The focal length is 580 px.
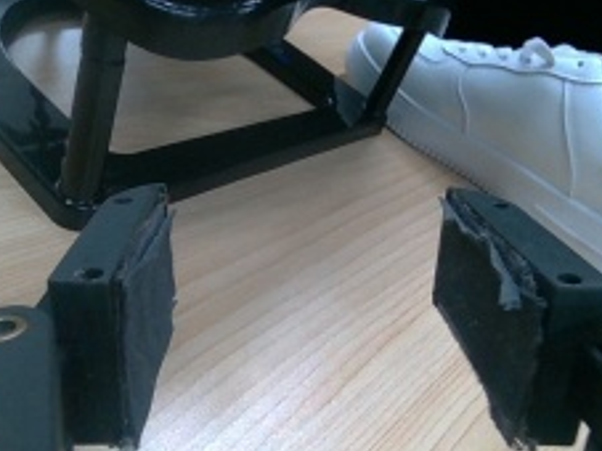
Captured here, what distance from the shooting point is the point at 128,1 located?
0.622 ft

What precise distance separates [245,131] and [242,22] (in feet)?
0.40

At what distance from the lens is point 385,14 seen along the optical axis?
1.037ft

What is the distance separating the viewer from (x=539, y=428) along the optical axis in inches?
3.45

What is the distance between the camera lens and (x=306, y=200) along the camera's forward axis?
1.075 ft

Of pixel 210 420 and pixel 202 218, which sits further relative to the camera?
pixel 202 218

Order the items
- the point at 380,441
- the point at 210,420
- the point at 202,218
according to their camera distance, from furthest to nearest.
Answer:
1. the point at 202,218
2. the point at 380,441
3. the point at 210,420

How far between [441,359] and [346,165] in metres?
0.15

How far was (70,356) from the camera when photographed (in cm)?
7.9

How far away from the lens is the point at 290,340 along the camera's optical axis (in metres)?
0.24

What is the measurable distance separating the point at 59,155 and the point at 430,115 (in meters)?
0.27

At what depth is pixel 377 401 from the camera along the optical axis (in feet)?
0.77

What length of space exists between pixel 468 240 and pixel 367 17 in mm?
235

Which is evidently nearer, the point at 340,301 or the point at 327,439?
the point at 327,439

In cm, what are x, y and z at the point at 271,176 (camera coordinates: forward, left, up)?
(33.2, 1.7, 2.8)

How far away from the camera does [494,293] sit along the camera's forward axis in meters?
0.10

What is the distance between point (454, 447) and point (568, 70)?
0.26m

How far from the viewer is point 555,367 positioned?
8.4cm

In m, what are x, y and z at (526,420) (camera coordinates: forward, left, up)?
(0.087, -0.034, -0.029)

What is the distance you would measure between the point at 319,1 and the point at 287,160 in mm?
97

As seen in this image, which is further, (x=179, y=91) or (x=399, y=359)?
(x=179, y=91)

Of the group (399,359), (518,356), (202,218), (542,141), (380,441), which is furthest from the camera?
(542,141)

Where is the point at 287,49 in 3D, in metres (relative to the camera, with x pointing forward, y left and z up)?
(0.457, 0.011, 0.138)
